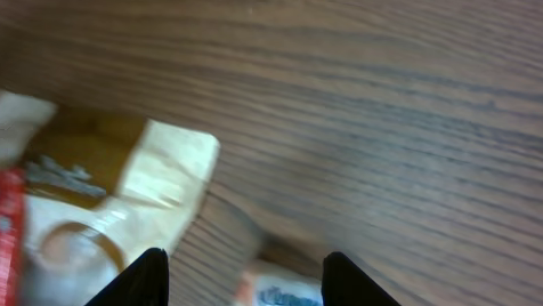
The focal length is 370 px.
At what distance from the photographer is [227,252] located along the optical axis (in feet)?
0.68

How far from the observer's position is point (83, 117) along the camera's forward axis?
22.3 centimetres

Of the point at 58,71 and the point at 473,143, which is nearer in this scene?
the point at 473,143

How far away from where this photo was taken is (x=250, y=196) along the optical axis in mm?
209

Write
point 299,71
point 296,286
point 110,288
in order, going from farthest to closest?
1. point 299,71
2. point 296,286
3. point 110,288

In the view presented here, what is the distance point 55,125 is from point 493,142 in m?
0.25

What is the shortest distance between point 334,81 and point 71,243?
0.17 metres

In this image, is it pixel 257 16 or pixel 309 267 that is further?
pixel 257 16

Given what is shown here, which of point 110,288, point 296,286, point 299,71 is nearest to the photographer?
point 110,288

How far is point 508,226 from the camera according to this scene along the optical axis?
19.2cm

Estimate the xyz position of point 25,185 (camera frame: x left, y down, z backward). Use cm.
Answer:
(13.5, 1.8, -19.4)

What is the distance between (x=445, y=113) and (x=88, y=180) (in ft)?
0.65

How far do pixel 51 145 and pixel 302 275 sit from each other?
0.16m

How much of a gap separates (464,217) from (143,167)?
172mm

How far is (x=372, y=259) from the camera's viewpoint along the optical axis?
0.20 metres

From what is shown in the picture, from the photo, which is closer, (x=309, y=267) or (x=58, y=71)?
(x=309, y=267)

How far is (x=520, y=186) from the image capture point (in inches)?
7.63

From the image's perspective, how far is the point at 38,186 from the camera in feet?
0.64

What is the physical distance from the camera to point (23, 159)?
0.21 metres

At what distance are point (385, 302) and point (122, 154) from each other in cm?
17.6

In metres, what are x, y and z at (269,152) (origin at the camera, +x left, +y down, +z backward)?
(0.001, -0.001, -0.211)

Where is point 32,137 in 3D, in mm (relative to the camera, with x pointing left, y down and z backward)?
(145, -9, -214)

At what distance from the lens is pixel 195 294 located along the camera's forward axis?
8.08 inches
